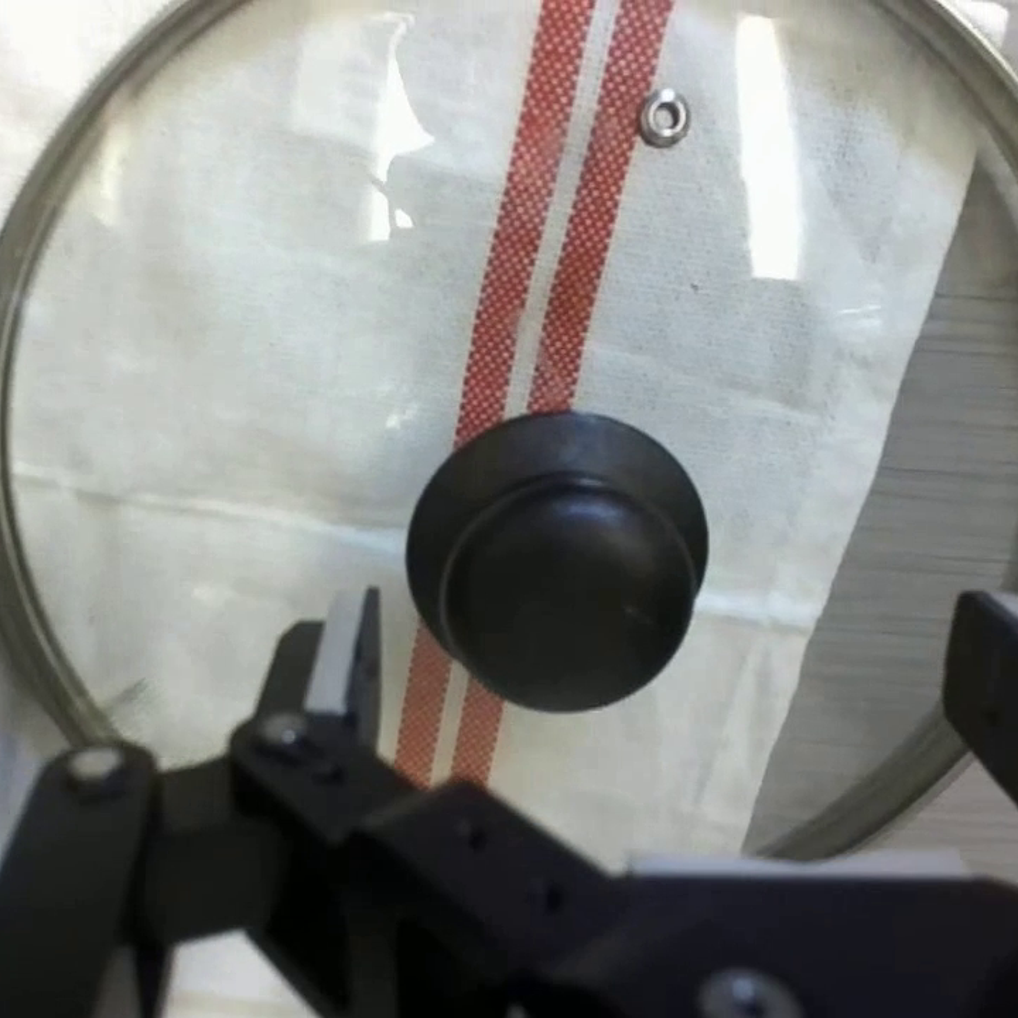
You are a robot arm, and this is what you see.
Which is closer to where the photo was taken from, the lid seen at column 402, row 221 or the rounded black knob seen at column 559, row 521?
(A) the rounded black knob
(B) the lid
=> (A) the rounded black knob
Estimate the rounded black knob seen at column 559, row 521's real width, not how big it looks in the image.
(A) 56 millimeters
(B) 108 millimeters
=> (A) 56 millimeters
